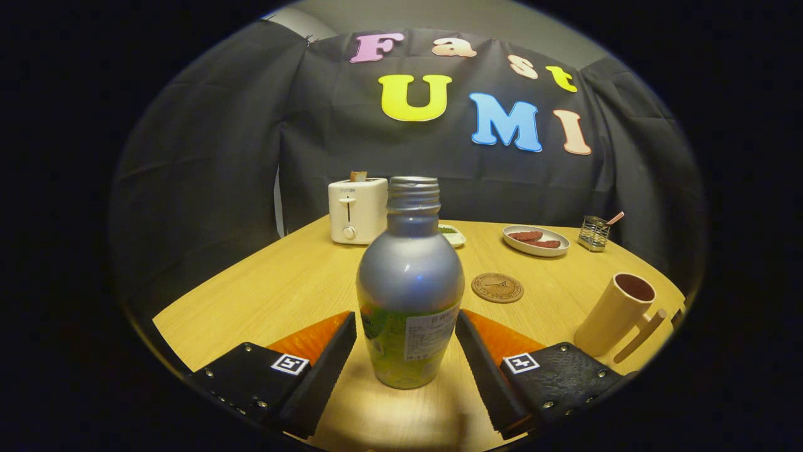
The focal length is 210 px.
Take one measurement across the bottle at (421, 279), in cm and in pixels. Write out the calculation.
True span ~ 5.7 cm
Edges: (357, 290), (462, 273)
Apparent span = sqrt((462 - 357)**2 + (290 - 273)**2) = 106 px
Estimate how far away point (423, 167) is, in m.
0.732
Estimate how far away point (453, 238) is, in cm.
50.7
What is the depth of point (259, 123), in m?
0.532
